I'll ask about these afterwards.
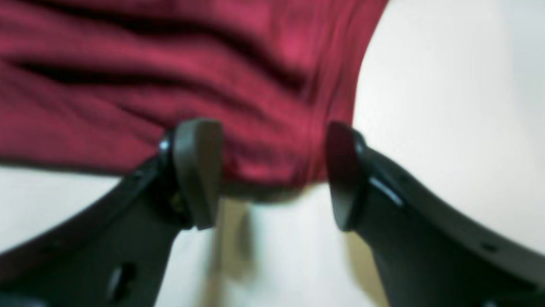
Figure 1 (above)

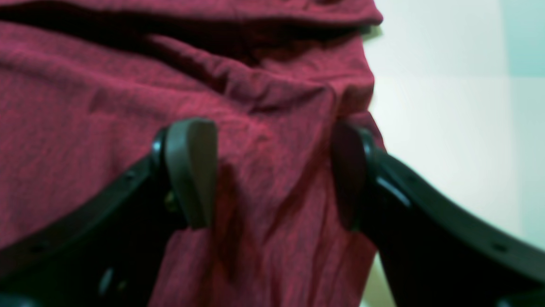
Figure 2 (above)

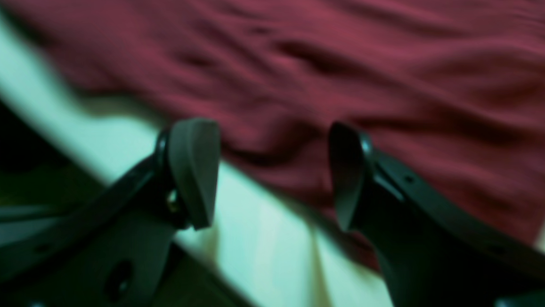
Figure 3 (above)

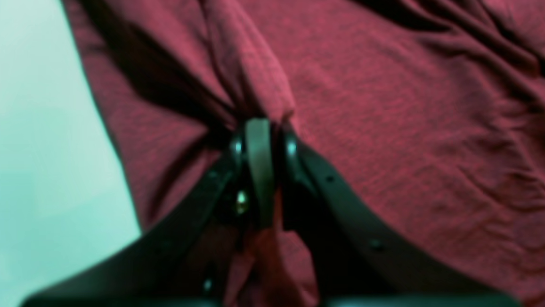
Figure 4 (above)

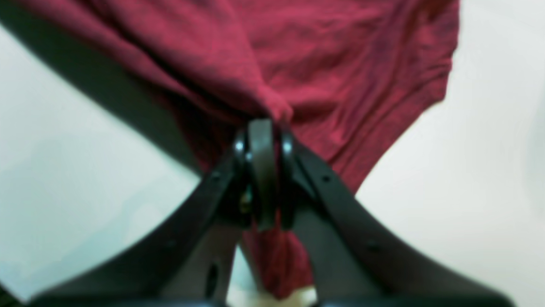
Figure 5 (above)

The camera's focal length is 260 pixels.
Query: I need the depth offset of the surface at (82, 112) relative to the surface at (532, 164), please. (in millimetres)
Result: -52 millimeters.
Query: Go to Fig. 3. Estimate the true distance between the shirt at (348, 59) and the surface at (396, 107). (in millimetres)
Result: 43 millimeters.
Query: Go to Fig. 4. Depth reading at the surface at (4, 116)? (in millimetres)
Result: 130 millimeters.
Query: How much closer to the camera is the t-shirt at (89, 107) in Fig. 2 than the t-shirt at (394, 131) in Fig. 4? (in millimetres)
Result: 31 millimeters.
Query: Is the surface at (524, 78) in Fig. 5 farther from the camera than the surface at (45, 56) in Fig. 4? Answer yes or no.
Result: Yes.
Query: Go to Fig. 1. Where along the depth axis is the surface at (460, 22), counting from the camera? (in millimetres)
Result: 210 millimeters.
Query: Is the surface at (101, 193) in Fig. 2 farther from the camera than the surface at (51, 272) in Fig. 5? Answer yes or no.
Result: No.
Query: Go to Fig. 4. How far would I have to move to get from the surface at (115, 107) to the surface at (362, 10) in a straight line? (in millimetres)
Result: 161 millimeters.
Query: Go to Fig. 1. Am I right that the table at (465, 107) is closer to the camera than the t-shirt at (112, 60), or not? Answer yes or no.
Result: No.
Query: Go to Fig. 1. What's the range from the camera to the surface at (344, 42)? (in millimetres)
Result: 179 millimeters.
